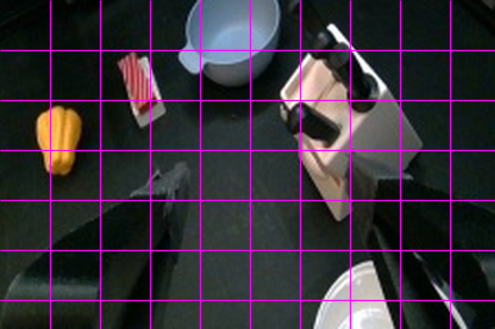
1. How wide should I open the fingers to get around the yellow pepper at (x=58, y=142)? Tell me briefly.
Something like 4.7 cm.
